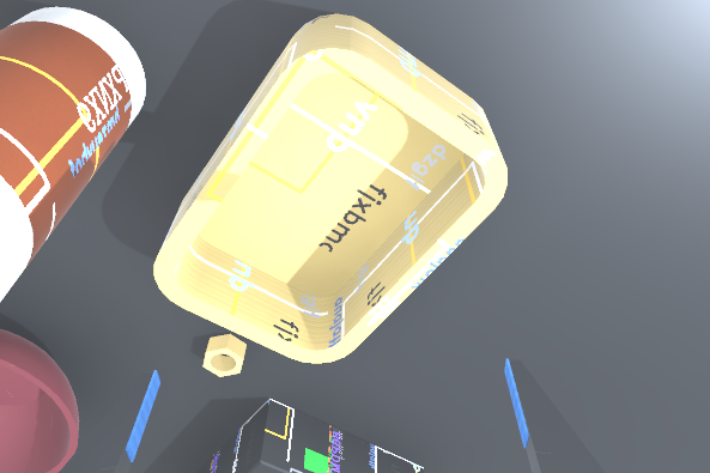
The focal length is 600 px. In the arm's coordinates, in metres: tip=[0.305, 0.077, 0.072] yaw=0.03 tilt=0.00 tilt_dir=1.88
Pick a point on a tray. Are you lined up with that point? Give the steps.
Tray: pixel (332, 194)
Going straight down, the gripper lands at: (343, 172)
Error right in the picture ≈ -0.004 m
Error up in the picture ≈ -0.010 m
Picture right, in the arm's axes = (cos(yaw), sin(yaw)) = (cos(0.03), sin(0.03)) = (1.000, 0.030)
Picture up, in the arm's axes = (-sin(yaw), cos(yaw)) = (-0.030, 1.000)
Move = error right × picture right + error up × picture up = -0.004 × (1.000, 0.030) + (-0.010) × (-0.030, 1.000) = (-0.004, -0.010) m
Target = tip + move = (0.305, 0.077) + (-0.004, -0.010) = (0.301, 0.067) m
Length of the move = √((-0.004)² + (-0.010)²) = 0.011 m
Lined up (within 0.02 m)? 0.011 < 0.02, so yes
